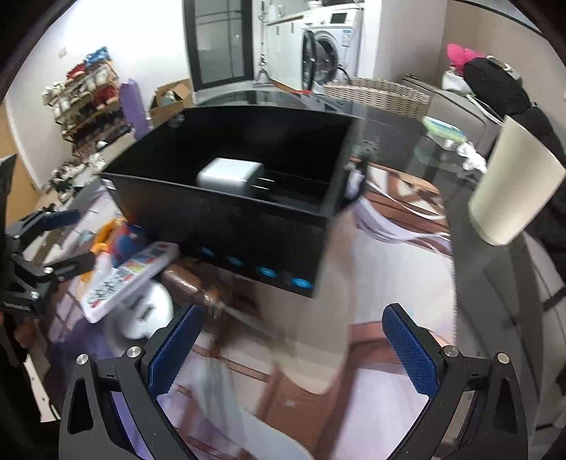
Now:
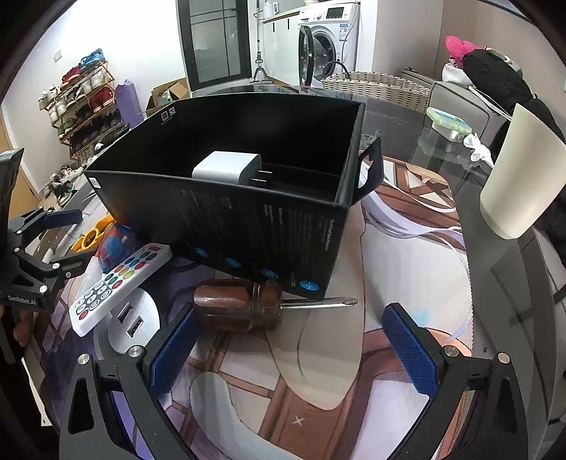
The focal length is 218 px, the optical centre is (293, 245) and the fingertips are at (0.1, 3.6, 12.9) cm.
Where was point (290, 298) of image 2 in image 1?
[285, 295]
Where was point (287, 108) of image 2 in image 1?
[286, 122]
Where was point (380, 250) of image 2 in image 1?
[369, 253]
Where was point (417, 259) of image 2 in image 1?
[404, 263]
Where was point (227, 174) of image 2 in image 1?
[229, 181]
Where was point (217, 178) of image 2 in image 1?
[220, 186]
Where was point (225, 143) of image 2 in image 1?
[228, 152]
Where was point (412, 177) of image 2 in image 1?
[403, 185]
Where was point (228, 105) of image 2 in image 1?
[234, 116]
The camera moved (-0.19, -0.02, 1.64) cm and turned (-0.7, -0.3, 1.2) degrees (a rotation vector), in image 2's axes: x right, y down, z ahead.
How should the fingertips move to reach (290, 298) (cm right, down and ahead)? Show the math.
In image 1: (285, 295)
Lens distortion: small
Corrected for the turn = (285, 295) rotated by (0.7, 0.3, -1.2) degrees = (287, 292)
Parallax in y = 292 - 298 = -6 px, too small to triangulate
Estimated depth ≈ 12.3 cm
Right of the camera = (x - centre x) · depth / focal length = (290 - 293) · 12.3 / 218 = -0.2 cm
Down from the camera = (y - centre y) · depth / focal length = (298 - 245) · 12.3 / 218 = 3.0 cm
From the fingertips = (right, down, depth) - fingertips = (-0.2, 3.0, 12.3) - (0.1, 3.6, 12.9) = (-0.3, -0.6, -0.6) cm
Between the fingers? yes
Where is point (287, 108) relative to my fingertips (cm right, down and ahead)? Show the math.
In image 1: (286, 122)
Lens distortion: too large to triangulate
Estimated depth ≈ 14.4 cm
Right of the camera ≈ -0.5 cm
Down from the camera ≈ -10.6 cm
From the fingertips = (right, down, depth) - fingertips = (-0.5, -10.6, 14.4) - (0.1, 3.6, 12.9) = (-0.6, -14.2, 1.5) cm
Between the fingers? no
